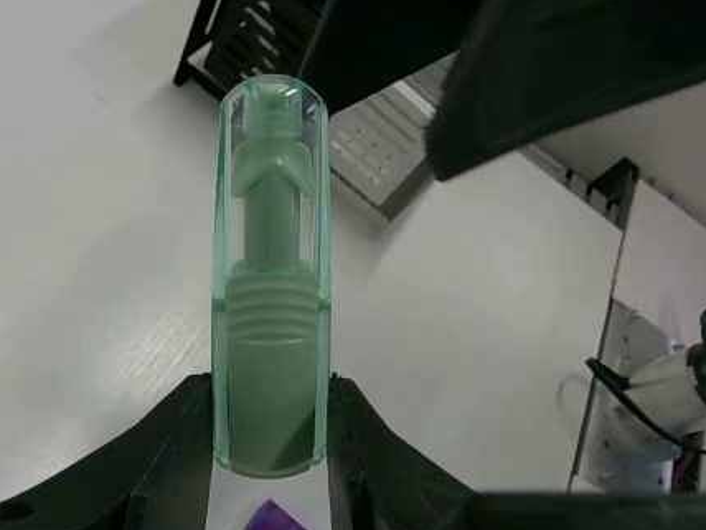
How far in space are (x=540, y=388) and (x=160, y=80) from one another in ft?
1.357

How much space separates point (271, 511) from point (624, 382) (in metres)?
0.352

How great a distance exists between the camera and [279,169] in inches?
6.22

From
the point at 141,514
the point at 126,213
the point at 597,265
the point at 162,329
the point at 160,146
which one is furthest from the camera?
the point at 597,265

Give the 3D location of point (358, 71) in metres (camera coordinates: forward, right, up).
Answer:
(0.213, 0.001, 0.062)

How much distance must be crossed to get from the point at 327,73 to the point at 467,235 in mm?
425

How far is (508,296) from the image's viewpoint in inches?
23.71

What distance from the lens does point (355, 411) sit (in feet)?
0.384

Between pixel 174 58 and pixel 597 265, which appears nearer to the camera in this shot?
pixel 174 58

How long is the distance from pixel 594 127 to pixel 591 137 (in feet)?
0.042

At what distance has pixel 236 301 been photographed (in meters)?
0.146

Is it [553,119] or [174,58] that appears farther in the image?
[174,58]

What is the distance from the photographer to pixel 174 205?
482 mm

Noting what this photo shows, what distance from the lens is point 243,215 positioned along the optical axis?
15.7cm

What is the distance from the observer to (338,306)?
50.7 cm

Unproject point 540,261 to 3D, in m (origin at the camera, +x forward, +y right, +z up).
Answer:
(0.646, 0.180, 0.002)

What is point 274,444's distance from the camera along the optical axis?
14.1 cm

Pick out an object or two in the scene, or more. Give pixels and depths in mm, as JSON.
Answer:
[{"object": "black organiser", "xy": [254, 15], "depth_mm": 470}, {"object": "mint green highlighter", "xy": [271, 278], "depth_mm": 147}]
